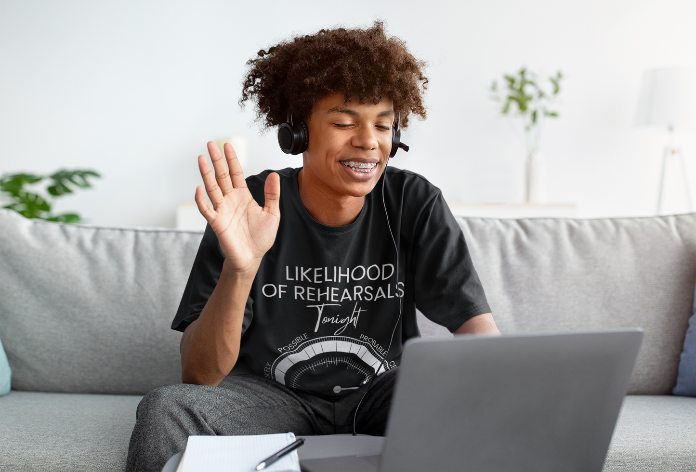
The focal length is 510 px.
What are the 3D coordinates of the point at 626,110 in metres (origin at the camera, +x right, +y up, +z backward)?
(1.80, 0.81, -3.32)

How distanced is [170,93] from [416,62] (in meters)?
2.50

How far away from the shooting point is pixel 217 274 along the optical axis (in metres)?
1.03

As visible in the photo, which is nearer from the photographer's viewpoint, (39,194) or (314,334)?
(314,334)

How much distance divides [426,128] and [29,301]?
2.57 m

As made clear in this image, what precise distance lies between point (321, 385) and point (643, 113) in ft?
9.12

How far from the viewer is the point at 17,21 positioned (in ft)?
10.2

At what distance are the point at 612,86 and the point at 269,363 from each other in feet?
10.3

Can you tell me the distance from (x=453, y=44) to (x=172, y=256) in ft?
8.51

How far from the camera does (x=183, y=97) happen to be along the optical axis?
321cm

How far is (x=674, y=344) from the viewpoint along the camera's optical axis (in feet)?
4.46

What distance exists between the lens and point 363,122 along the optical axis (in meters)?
1.01

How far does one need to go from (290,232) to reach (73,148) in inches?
103

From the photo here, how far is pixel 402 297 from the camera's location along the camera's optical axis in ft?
3.69

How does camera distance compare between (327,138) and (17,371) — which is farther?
(17,371)

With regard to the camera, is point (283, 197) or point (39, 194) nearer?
point (283, 197)

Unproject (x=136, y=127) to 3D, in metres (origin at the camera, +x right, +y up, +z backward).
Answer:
(-1.31, 0.67, -3.18)

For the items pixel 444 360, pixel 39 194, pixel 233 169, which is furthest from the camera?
pixel 39 194

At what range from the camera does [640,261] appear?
141 centimetres

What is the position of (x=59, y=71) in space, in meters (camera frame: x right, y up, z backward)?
(-1.75, 1.00, -3.12)

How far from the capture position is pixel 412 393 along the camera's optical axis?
1.77 feet

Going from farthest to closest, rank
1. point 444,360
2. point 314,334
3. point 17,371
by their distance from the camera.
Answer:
point 17,371 > point 314,334 > point 444,360

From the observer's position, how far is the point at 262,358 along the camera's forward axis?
109cm
